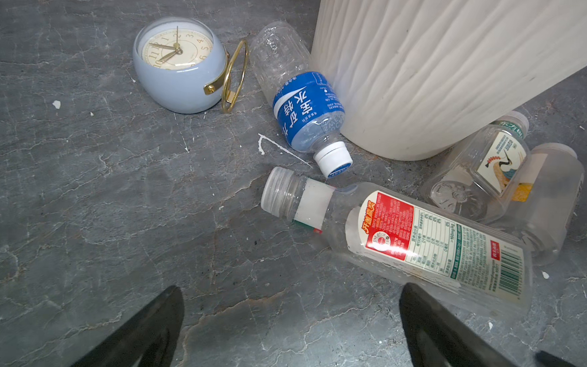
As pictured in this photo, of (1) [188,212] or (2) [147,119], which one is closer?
(1) [188,212]

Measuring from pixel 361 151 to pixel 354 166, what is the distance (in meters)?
0.023

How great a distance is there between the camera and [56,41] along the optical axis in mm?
245

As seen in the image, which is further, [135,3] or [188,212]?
[135,3]

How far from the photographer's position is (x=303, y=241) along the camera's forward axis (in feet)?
0.702

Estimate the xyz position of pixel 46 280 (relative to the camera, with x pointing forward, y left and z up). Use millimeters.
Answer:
(170, 185, -68)

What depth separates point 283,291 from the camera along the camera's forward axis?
0.196 metres

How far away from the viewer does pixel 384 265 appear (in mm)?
170

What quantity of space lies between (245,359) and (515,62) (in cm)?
26.5

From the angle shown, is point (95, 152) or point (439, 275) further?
point (95, 152)

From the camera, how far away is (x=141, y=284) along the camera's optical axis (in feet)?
0.590

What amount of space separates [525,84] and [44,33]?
1.531ft

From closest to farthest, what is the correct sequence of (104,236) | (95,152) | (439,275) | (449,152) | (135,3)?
(439,275), (104,236), (95,152), (449,152), (135,3)

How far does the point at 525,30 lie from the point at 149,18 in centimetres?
37.7

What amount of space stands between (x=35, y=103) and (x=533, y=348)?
1.721 ft

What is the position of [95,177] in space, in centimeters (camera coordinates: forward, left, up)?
(20.1, 17.9, 0.5)

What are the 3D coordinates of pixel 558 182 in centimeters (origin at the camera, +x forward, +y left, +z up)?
(22.5, -26.7, 0.1)

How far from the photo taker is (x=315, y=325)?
0.191m

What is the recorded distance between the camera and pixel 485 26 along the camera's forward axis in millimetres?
125

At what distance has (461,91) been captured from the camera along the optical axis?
163 millimetres

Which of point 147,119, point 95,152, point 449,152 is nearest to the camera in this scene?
point 95,152

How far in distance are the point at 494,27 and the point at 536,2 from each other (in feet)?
0.056

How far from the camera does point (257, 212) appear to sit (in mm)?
216
